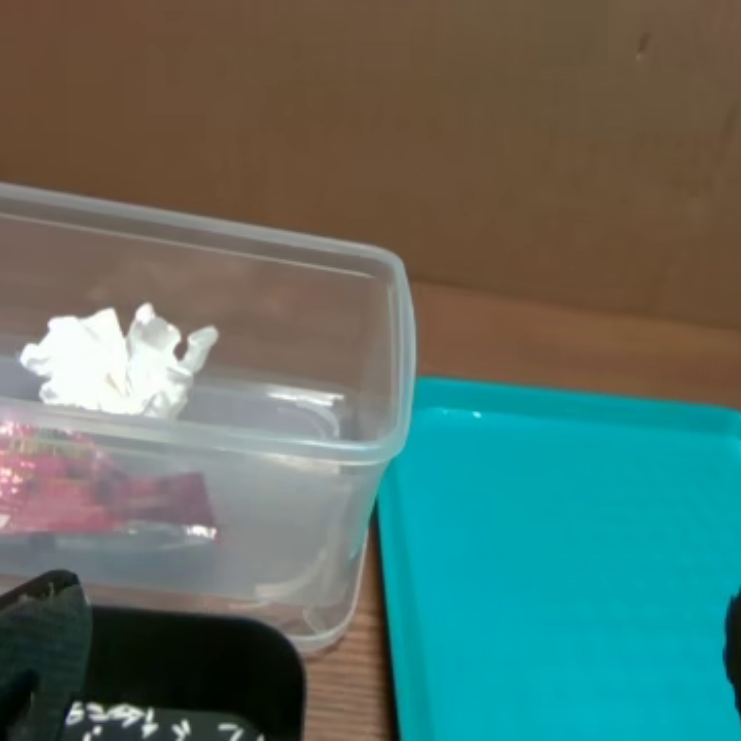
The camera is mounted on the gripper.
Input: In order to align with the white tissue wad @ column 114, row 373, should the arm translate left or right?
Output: Left
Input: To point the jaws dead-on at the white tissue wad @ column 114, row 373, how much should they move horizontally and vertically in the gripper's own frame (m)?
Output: Left by 0.145m and down by 0.072m
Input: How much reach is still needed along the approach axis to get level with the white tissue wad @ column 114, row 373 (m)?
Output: Roughly 0.221m
